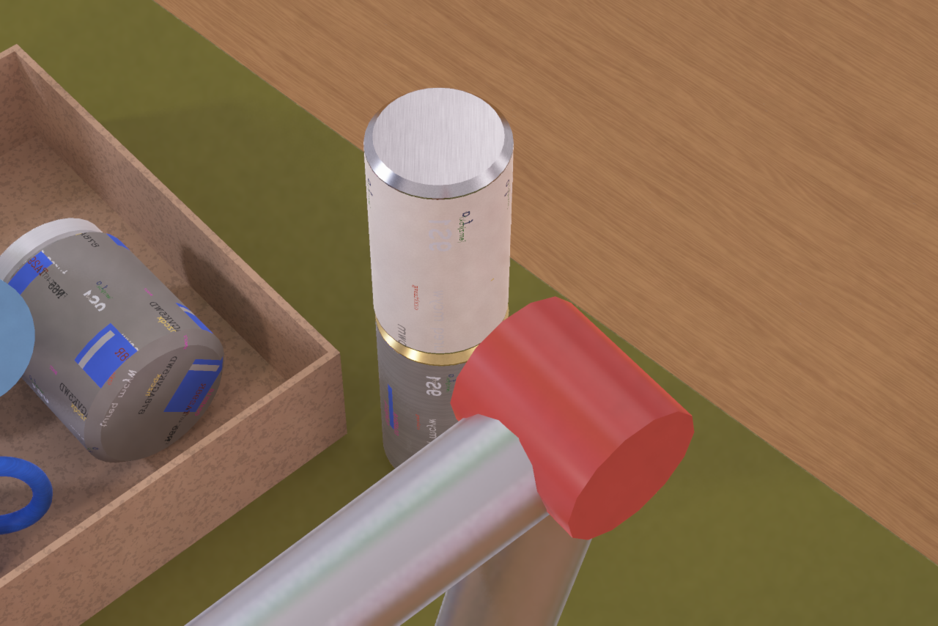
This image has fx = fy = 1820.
Q1. What depth does the camera see the jar @ column 110, row 341 at?
(A) 152 centimeters
(B) 92 centimeters
A1. B

Q2. Quick one: how much further out is point column 30, row 279 than the can @ column 439, row 218?
(A) 7 centimeters
(B) 16 centimeters
(C) 10 centimeters
A2. B

Q3. I'm checking: point column 168, row 272 further than 70 centimeters from the camera?
(A) Yes
(B) No
A3. A

Q4. Distance of point column 936, row 169 from camera < 340 centimeters?
(A) Yes
(B) No
A4. A

